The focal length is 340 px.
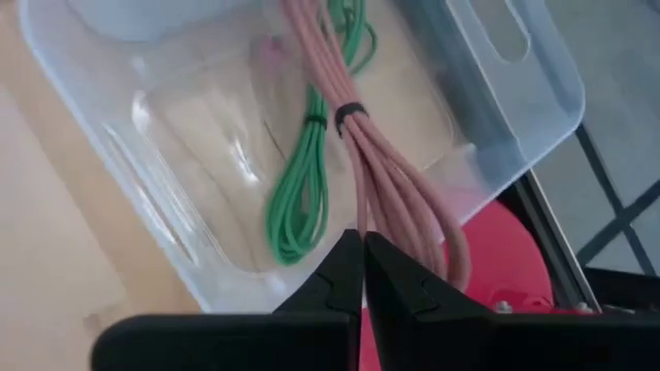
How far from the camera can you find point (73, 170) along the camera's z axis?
15.8 cm

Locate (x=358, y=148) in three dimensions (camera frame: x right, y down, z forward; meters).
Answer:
(0.009, -0.013, 0.113)

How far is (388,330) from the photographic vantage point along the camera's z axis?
2.98 inches

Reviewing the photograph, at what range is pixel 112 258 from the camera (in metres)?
0.16

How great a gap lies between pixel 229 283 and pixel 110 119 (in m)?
0.10

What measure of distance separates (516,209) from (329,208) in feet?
0.40

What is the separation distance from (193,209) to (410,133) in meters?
0.14

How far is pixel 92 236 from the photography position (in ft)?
0.51

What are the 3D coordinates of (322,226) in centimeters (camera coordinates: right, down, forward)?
(-0.5, 2.0, 18.4)

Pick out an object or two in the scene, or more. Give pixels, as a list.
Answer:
- clear bin (237, 139)

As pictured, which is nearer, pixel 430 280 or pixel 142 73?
pixel 430 280

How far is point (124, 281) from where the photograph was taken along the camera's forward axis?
15.9 centimetres

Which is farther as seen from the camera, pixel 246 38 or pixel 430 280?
pixel 246 38

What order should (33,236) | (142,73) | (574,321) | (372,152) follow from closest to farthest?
(574,321) < (372,152) < (33,236) < (142,73)

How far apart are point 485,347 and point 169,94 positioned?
18.4 cm

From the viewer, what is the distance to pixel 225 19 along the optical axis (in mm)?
189

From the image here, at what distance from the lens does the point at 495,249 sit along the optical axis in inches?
7.84

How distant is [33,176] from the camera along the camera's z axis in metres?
0.15
